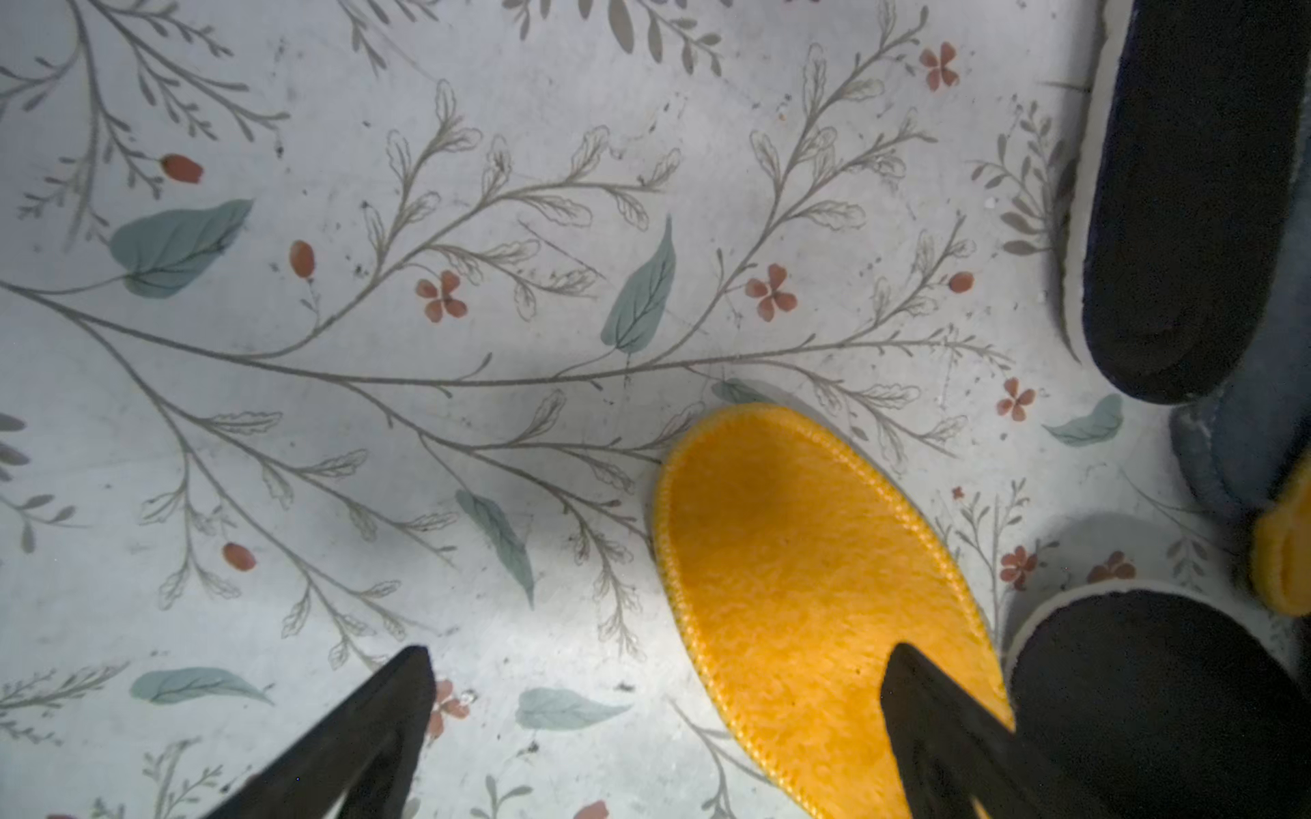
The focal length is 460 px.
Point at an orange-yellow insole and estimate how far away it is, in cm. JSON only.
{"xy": [808, 570], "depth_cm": 13.1}
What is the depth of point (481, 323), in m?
0.119
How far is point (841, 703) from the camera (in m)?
0.136
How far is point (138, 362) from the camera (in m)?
0.109
